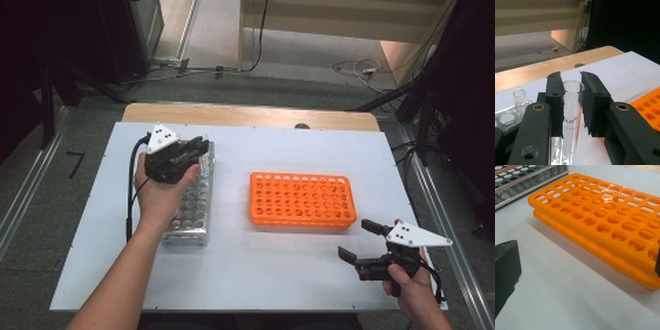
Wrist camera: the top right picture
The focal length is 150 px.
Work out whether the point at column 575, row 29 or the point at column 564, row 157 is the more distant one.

the point at column 575, row 29

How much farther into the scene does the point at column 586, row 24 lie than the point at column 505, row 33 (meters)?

about 0.48 metres

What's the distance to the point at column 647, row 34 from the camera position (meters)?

about 1.23 metres

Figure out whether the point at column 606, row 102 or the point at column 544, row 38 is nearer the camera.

the point at column 606, row 102

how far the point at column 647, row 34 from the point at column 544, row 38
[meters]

about 1.55 metres

